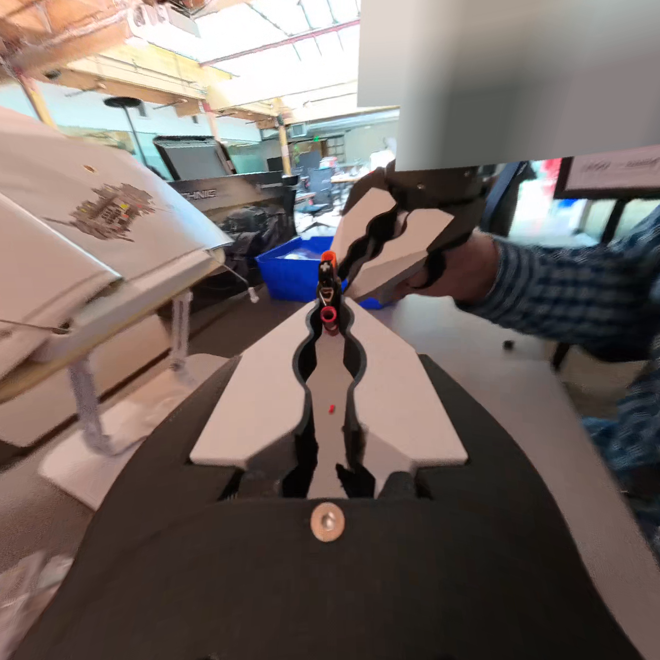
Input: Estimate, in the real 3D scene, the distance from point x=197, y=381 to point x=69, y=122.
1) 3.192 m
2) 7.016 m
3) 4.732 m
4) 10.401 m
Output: 2) 7.016 m
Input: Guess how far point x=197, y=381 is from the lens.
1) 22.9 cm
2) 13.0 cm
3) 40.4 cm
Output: 3) 40.4 cm
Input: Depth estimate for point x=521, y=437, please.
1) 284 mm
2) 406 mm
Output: 1) 284 mm
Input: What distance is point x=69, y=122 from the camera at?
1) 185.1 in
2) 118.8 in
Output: 1) 185.1 in
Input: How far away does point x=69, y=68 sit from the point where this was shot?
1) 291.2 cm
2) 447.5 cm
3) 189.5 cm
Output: 2) 447.5 cm
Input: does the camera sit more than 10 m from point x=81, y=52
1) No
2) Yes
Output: 1) No
